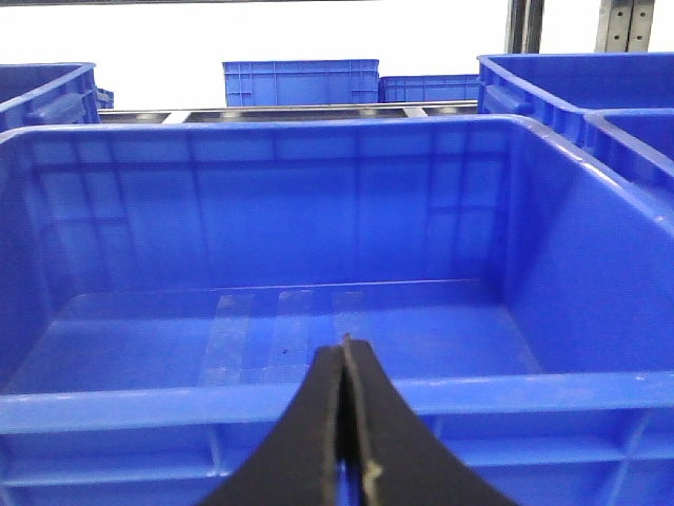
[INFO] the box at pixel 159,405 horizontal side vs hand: Left.
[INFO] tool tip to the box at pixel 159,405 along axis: 3 cm.
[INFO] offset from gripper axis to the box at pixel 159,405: Left by 6 cm, down by 3 cm.
